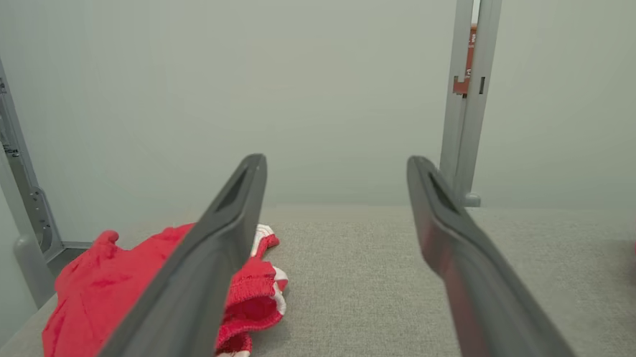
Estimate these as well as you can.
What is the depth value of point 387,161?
Estimated at 74.9 centimetres.
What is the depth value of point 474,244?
Estimated at 7.6 centimetres.
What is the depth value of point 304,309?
Estimated at 31.8 centimetres.
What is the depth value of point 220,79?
Estimated at 69.7 centimetres.
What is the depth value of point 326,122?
Estimated at 72.2 centimetres.
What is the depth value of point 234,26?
Estimated at 65.0 centimetres.
